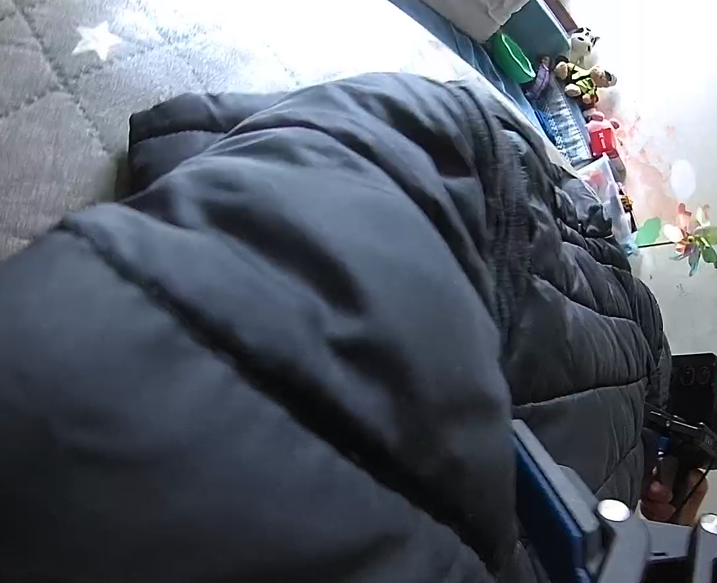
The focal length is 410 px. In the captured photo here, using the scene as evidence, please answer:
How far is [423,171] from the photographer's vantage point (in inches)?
3.63

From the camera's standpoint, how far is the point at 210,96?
5.44 inches

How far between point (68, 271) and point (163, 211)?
20mm

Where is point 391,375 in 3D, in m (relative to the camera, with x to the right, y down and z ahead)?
(0.005, 0.013, 0.063)

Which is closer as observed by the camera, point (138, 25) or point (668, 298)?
point (138, 25)

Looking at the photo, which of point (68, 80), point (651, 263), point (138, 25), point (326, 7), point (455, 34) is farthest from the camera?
point (651, 263)

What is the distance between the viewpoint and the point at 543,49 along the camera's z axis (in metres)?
1.625

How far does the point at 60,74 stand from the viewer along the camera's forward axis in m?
0.118

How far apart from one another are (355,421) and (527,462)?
0.160ft

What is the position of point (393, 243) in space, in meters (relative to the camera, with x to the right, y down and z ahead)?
(0.006, -0.008, 0.072)

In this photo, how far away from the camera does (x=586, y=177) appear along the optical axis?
1.541 meters

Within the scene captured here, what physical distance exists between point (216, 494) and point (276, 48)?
0.236 metres

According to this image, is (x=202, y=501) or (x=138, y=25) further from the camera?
(x=138, y=25)

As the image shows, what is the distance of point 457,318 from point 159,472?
56 millimetres

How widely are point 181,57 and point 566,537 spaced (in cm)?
23.0

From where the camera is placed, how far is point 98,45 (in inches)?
5.17

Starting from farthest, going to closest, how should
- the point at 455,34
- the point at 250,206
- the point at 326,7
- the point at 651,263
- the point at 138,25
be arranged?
1. the point at 651,263
2. the point at 455,34
3. the point at 326,7
4. the point at 138,25
5. the point at 250,206

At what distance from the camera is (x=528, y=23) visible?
4.828 ft

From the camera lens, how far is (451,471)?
0.209 ft

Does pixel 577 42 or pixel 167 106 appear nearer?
pixel 167 106

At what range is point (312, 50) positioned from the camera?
0.228 metres

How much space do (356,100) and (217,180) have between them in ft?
0.161

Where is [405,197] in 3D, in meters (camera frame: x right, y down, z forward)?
(0.010, -0.020, 0.083)
